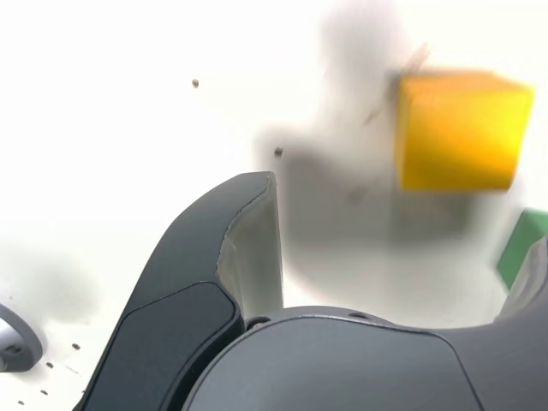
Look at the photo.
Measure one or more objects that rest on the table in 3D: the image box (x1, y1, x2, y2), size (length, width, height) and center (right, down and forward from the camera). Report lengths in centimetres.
- yellow cube: [395, 73, 534, 191]; [4.2, 3.9, 4.0]; [7.4, -3.3, 14.2] cm

